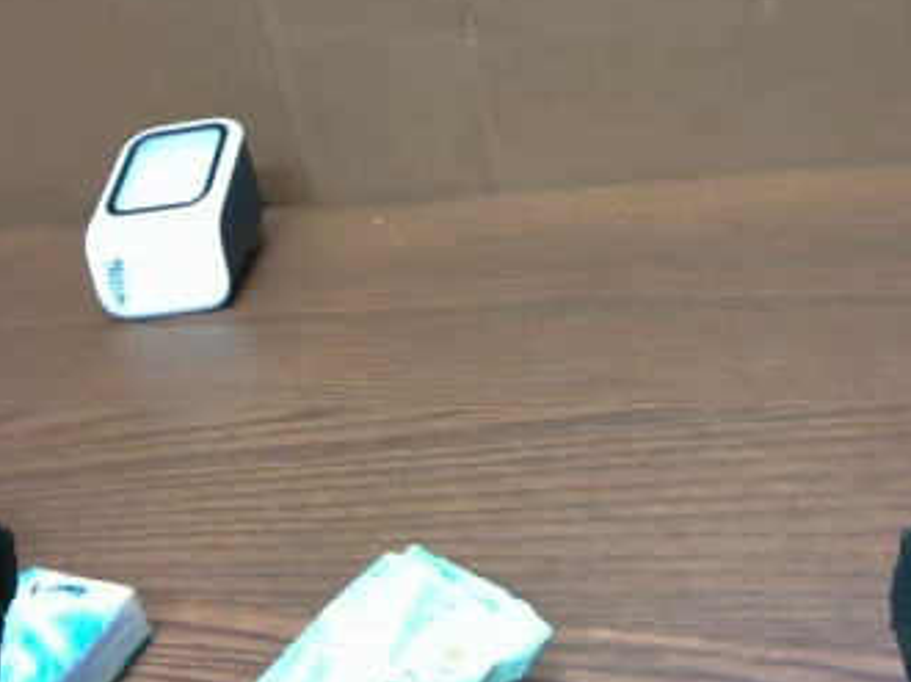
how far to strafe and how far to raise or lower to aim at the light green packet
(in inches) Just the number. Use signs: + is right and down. [-0.8, +6.2]
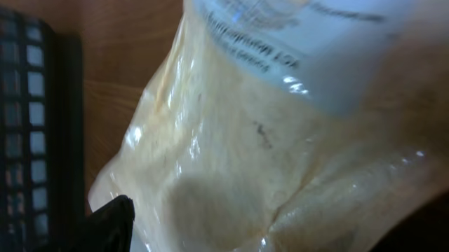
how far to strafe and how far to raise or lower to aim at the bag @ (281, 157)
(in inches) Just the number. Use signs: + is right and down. [+1.1, -0.5]
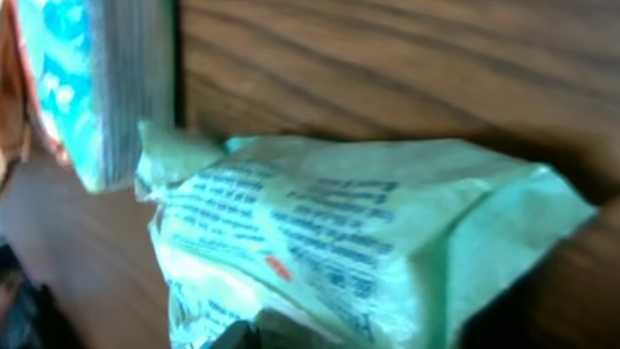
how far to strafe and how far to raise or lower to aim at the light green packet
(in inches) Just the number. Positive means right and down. [-0.1, -1.3]
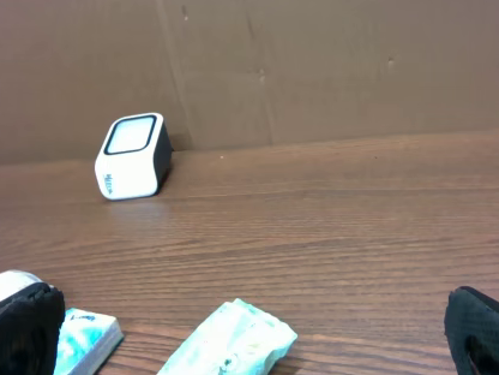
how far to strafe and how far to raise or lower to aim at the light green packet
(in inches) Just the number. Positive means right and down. [-0.8, +6.1]
